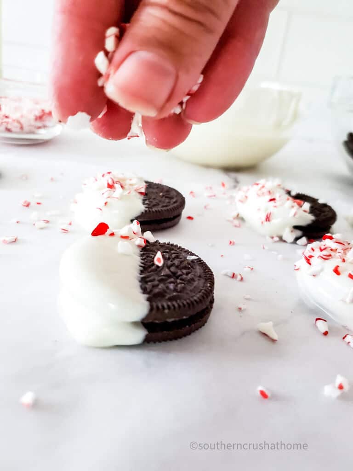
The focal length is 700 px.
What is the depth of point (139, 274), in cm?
21.7
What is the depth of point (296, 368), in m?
0.210
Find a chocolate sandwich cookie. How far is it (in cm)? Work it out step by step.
Location: (132, 289)
Edges: (61, 283), (213, 294)
Size in the image = sqrt((213 - 61)^2 + (294 - 283)^2) = 152 px
Real size ≈ 4.6 cm
Distance = focal length * real size / size in the image = 700 * 4.6 / 152 = 21.2 cm
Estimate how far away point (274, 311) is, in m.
0.237
